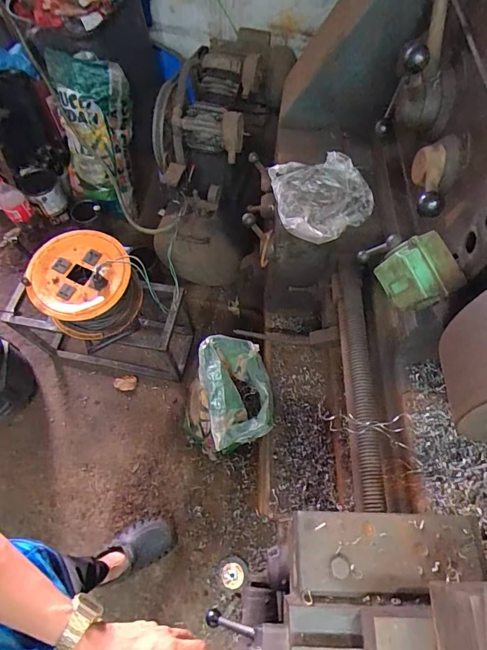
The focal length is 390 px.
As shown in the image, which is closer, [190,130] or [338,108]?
[338,108]

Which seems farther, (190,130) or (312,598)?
(190,130)

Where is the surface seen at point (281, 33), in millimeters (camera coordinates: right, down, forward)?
(150, -1160, 1565)

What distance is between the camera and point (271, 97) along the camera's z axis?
138.2cm

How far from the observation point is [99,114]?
136.3 centimetres

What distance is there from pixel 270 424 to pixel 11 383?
3.023 ft

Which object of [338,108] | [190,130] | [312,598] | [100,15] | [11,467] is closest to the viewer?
[312,598]

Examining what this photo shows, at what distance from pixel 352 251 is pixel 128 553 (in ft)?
3.484

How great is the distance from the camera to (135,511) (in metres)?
1.289

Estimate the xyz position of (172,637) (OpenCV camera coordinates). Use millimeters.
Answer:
(-80, 353, 444)

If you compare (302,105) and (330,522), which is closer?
(330,522)

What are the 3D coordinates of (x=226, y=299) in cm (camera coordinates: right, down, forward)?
(-6.6, -10.4, 157.8)

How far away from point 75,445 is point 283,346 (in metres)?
0.830

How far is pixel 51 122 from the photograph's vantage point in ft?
4.912

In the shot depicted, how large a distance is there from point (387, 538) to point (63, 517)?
113.9cm

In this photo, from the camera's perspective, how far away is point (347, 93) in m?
0.881

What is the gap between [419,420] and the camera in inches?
28.01

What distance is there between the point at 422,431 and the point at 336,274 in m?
0.393

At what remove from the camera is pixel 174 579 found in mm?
1205

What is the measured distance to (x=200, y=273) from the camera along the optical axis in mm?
1457

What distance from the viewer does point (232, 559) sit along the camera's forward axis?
4.026 ft

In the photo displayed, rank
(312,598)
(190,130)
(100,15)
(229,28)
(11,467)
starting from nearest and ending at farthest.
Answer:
(312,598) < (190,130) < (100,15) < (11,467) < (229,28)

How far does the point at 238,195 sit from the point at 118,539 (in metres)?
1.118
